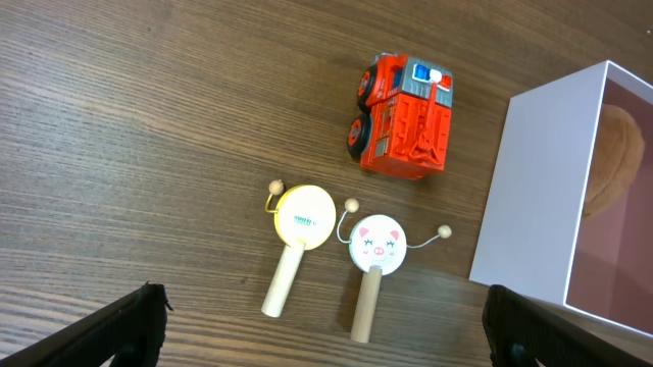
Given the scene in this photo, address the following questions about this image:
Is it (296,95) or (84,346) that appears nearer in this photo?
(84,346)

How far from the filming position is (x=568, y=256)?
228mm

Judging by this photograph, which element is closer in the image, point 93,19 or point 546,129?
point 93,19

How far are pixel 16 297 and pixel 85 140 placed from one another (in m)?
0.110

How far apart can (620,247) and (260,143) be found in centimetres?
40.0

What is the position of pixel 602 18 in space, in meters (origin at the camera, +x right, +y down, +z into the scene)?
(0.328, -0.198, 0.391)

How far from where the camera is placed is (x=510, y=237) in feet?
0.920

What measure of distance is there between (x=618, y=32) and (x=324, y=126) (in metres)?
0.397

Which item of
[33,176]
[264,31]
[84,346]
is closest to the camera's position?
[84,346]

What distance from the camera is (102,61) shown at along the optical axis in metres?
0.236

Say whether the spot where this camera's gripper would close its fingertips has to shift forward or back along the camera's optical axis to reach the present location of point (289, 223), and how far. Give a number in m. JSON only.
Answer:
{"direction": "forward", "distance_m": 0.152}

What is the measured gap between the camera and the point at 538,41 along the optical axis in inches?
14.14

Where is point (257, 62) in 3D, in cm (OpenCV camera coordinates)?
(-5.7, -9.9, 26.9)

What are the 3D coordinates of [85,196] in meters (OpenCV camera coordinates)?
(-0.167, 0.008, 0.227)

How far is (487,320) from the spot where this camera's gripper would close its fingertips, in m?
0.047

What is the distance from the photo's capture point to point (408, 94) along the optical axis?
22.9 cm

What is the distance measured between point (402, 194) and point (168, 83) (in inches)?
8.29

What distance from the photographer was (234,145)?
258mm

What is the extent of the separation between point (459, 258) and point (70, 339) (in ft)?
0.992

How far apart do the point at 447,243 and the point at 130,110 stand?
284 millimetres

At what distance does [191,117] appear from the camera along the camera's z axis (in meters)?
0.251

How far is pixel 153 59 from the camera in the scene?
246mm

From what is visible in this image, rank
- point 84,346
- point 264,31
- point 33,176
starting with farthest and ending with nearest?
point 264,31 > point 33,176 > point 84,346

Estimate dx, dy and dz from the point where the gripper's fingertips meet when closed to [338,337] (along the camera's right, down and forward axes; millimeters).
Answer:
(10, 91, 174)

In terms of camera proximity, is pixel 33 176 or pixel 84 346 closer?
pixel 84 346

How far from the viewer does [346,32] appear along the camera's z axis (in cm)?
29.4

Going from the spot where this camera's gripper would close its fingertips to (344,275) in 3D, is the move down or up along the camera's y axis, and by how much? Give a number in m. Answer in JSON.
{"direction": "down", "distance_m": 0.042}
